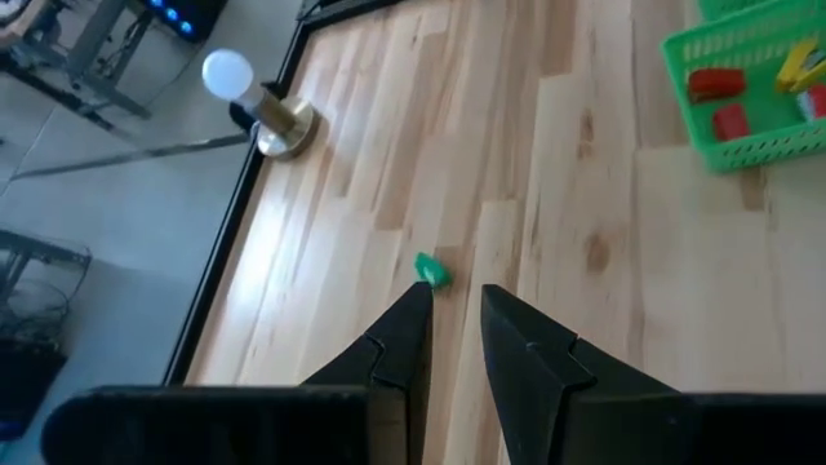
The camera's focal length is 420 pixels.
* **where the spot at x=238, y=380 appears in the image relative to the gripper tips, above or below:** below
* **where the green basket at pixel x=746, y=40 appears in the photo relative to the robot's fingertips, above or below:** above
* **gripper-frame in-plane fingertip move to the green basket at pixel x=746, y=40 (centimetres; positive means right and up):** (25, 9)
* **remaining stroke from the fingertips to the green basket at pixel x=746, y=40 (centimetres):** 26
